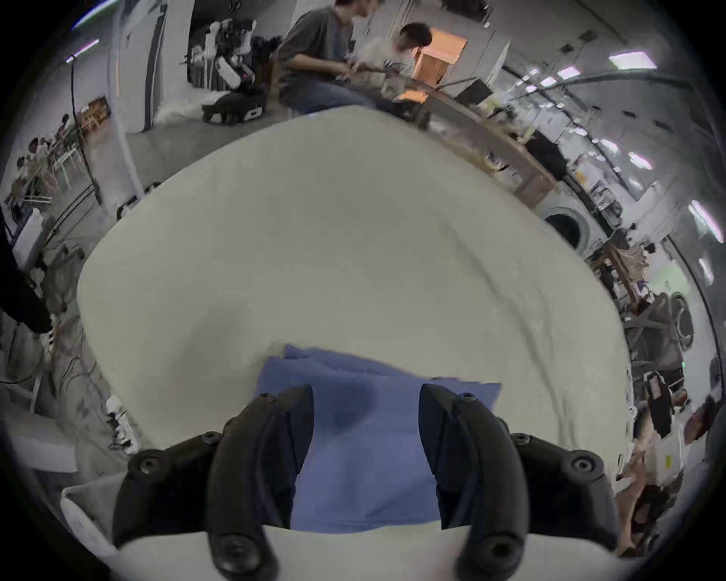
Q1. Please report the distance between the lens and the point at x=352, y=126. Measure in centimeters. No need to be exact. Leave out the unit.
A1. 51

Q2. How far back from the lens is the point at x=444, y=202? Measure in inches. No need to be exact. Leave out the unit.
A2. 16

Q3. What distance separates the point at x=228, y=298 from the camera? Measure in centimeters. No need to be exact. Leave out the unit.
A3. 20

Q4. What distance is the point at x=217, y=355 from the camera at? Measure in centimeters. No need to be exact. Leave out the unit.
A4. 17

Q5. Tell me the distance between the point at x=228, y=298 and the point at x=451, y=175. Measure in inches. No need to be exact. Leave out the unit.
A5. 24

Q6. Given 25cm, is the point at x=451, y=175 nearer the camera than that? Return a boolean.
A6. false

